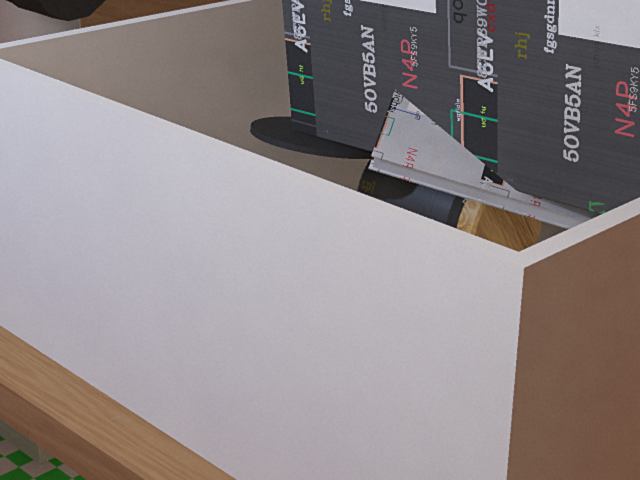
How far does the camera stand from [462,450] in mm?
474

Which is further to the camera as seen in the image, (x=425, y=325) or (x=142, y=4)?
(x=142, y=4)

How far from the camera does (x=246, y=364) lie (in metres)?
0.565

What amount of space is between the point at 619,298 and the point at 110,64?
39.2 cm

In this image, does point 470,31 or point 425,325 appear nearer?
point 425,325

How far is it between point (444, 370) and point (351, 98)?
309mm

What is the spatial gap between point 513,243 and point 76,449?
0.312 meters

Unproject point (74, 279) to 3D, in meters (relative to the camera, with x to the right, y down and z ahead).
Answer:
(-0.135, 0.022, 0.663)

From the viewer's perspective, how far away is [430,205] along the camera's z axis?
2.532 ft

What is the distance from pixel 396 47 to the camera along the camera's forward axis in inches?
27.72

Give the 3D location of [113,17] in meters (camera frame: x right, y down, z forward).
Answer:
(-0.256, -0.276, 1.502)

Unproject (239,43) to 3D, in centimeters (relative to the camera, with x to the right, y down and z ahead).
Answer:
(-5.5, -13.3, 82.1)

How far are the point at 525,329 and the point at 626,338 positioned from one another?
0.253 ft

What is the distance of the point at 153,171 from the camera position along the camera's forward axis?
578 millimetres

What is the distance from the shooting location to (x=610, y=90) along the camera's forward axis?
2.025 ft

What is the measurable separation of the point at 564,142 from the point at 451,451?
0.232m

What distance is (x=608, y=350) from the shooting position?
48.8 cm

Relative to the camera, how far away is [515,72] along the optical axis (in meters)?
0.653

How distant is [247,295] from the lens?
55.0 centimetres

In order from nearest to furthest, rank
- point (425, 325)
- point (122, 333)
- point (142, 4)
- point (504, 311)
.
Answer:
point (504, 311), point (425, 325), point (122, 333), point (142, 4)

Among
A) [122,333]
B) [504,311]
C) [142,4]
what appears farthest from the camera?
[142,4]

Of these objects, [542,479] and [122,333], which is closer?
[542,479]

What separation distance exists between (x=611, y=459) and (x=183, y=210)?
22.3 centimetres
